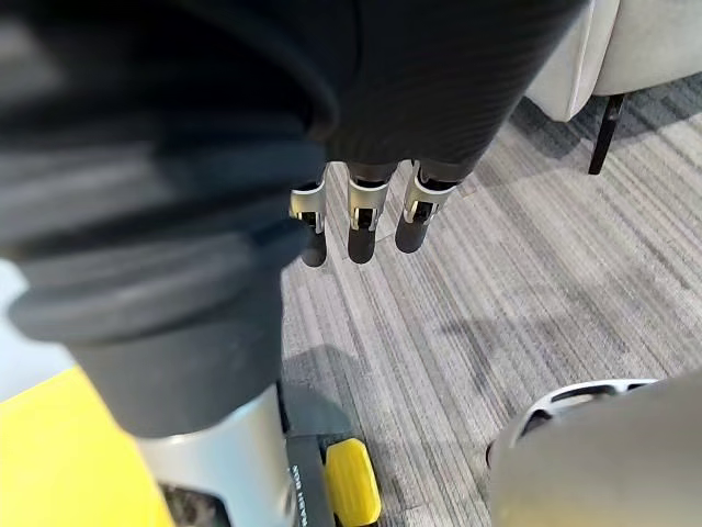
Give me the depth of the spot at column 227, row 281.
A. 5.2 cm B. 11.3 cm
A. 5.2 cm
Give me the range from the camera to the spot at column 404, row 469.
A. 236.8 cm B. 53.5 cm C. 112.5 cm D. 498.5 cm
B. 53.5 cm
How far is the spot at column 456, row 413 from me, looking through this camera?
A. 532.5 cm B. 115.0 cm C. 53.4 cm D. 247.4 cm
C. 53.4 cm
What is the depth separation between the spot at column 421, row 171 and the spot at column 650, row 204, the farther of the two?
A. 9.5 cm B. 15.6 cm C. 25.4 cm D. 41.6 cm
D. 41.6 cm
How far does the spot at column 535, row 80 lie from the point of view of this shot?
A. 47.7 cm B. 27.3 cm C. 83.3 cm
A. 47.7 cm
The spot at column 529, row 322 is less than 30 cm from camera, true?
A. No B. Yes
A. No
